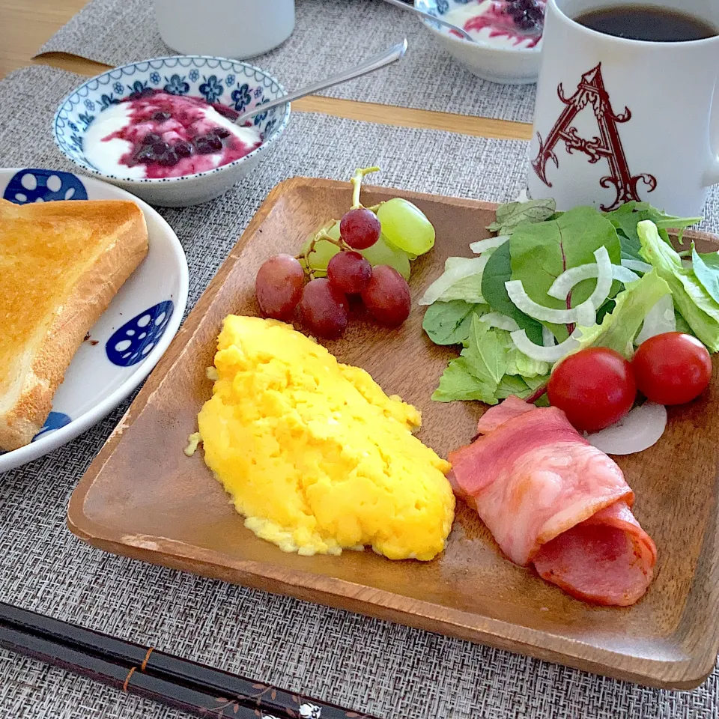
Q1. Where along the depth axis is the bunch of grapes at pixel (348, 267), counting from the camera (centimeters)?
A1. 48.3 centimeters.

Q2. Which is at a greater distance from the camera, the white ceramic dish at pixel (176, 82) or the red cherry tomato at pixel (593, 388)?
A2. The white ceramic dish.

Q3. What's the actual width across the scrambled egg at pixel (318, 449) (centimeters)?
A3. 7.1 centimeters.

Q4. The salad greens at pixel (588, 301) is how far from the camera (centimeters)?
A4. 45.8 centimeters.

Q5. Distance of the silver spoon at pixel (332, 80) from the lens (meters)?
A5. 0.630 meters.

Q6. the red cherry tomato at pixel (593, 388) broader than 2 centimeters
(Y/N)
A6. Y.

